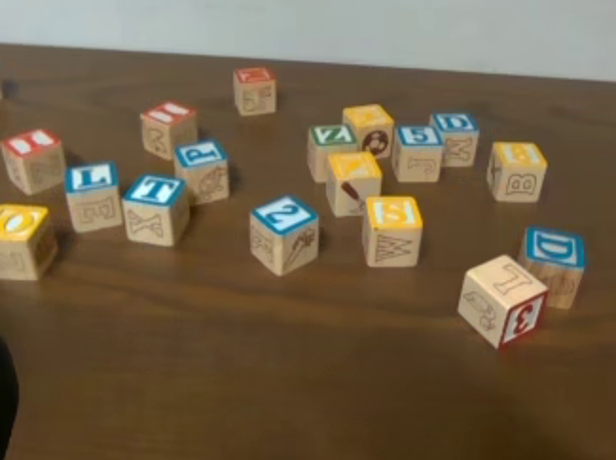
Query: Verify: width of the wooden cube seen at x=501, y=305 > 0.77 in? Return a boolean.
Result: True
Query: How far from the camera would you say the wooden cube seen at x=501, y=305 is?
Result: Approximately 30.0 cm
